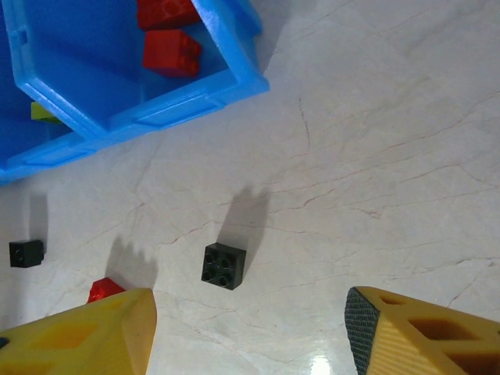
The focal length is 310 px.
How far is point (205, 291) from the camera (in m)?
0.30
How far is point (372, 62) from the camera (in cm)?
23.1
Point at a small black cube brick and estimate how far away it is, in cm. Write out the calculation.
Location: (224, 261)
Opposite edges: (203, 263), (243, 269)
Size in pixels = sqrt((243 - 203)^2 + (269 - 263)^2) = 40 px
Real size: about 3.6 cm
Depth = focal length * real size / size in pixels = 310 * 3.6 / 40 = 27.9 cm
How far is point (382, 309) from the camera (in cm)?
7.3
